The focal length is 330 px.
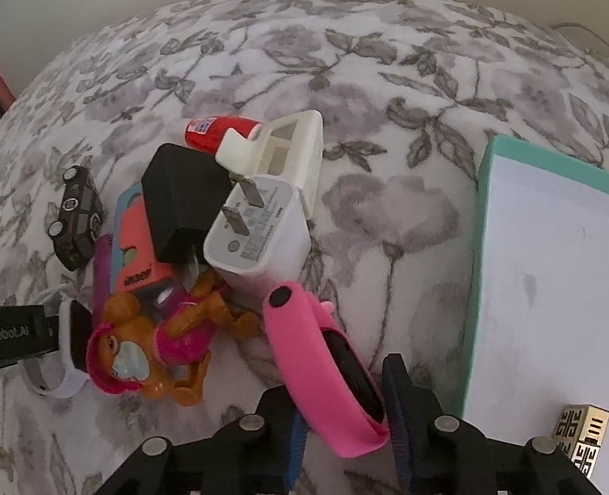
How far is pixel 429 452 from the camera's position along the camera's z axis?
61 millimetres

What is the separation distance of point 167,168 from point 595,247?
0.223 metres

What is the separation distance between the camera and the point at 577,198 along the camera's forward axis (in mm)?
135

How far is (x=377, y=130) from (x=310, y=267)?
95 mm

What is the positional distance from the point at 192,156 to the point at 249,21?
10.10 inches

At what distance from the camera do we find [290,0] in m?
0.314

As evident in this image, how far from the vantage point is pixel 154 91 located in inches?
9.99

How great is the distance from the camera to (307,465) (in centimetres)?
11.1

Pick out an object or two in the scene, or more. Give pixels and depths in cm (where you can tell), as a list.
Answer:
- gold cube (582, 438): 7.3 cm
- pink wristband (318, 359): 8.4 cm
- teal-rimmed tray (482, 232): 11.5 cm
- white wristband (63, 369)

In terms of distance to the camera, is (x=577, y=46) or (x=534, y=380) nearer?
(x=534, y=380)

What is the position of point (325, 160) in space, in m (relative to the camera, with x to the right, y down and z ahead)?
(0.011, -0.049, 0.179)

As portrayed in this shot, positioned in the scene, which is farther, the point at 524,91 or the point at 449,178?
the point at 524,91

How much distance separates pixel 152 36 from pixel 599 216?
0.524 meters

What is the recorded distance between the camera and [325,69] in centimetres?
22.2

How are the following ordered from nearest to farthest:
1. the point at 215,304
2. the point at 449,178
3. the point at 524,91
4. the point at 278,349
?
the point at 278,349, the point at 215,304, the point at 449,178, the point at 524,91

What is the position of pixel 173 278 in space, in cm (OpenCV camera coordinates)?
(-6.0, 1.3, 13.9)

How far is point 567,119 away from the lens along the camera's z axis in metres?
0.171

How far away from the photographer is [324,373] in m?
0.082
